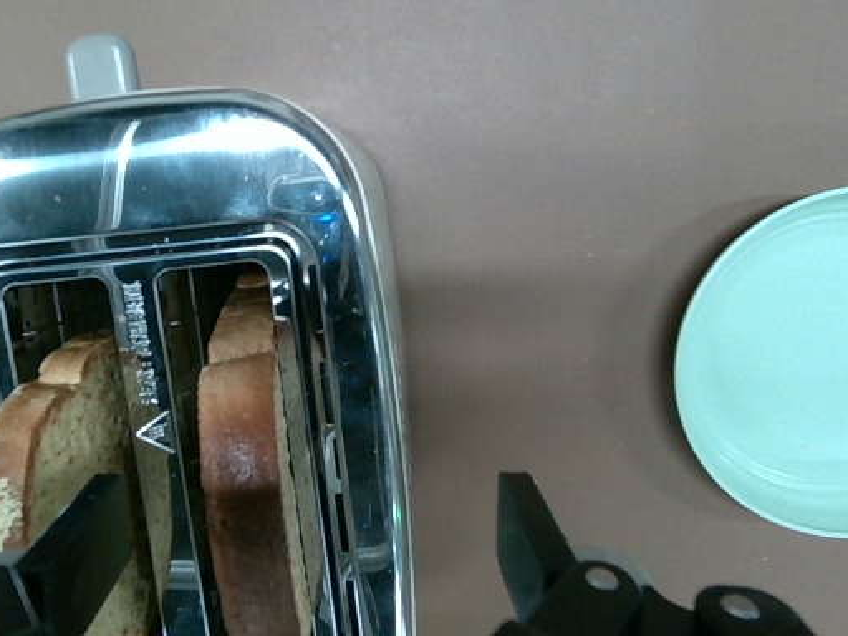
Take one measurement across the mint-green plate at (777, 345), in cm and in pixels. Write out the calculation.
Real span ≈ 17.8 cm
Edges: (777, 212), (777, 522)
Apparent span = 522 - 212 = 310 px
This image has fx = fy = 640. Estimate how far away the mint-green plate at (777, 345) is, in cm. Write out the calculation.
Depth = focal length × real span / apparent span = 640 × 17.8 / 310 = 36.7 cm
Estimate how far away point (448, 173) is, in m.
0.372
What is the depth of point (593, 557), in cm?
39.4
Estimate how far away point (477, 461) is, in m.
0.392
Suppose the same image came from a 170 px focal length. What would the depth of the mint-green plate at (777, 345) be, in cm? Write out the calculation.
Depth = focal length × real span / apparent span = 170 × 17.8 / 310 = 9.8 cm
